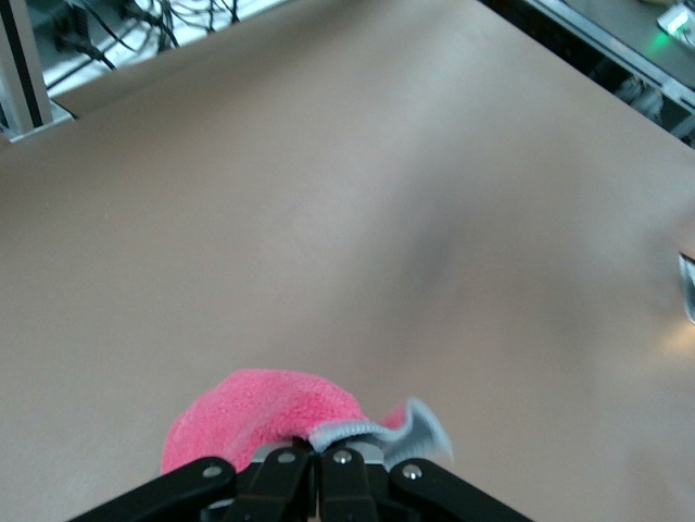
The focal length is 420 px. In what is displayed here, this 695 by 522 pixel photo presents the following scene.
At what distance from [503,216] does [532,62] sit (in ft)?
2.01

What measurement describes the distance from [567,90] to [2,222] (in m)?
1.11

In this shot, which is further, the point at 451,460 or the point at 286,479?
the point at 451,460

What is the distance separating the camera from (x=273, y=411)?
155 mm

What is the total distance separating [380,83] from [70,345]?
601 mm

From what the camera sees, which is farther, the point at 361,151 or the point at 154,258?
the point at 361,151

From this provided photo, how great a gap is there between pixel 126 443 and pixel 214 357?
0.09m

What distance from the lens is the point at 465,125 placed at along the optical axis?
29.36 inches

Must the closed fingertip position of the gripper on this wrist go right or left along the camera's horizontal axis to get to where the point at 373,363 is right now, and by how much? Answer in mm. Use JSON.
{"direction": "right", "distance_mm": 33}

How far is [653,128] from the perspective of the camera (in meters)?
1.08

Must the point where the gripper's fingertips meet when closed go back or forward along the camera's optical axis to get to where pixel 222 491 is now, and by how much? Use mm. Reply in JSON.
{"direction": "back", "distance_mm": 59}

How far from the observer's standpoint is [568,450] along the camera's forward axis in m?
0.46

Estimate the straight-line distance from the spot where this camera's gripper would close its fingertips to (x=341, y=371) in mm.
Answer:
254

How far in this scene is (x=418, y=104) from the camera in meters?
0.72

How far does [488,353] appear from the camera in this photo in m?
0.49

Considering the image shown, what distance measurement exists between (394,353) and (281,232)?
184mm

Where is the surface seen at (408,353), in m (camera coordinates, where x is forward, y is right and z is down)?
(0.452, 0.062, 0.095)

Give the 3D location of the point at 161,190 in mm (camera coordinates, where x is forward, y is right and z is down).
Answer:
(449, -203, -80)

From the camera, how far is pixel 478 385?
0.46 m

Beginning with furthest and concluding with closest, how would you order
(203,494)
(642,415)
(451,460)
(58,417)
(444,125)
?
(444,125) > (642,415) > (451,460) > (58,417) > (203,494)

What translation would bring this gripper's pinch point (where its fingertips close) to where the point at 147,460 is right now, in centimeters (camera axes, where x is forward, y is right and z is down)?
(15.5, -14.5, 8.7)

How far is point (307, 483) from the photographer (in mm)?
121

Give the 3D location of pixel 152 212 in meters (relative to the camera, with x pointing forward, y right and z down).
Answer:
(0.432, -0.204, -0.055)

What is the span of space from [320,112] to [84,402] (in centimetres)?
47.0

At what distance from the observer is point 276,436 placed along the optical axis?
5.64 inches

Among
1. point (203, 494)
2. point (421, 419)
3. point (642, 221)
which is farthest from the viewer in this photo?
point (642, 221)
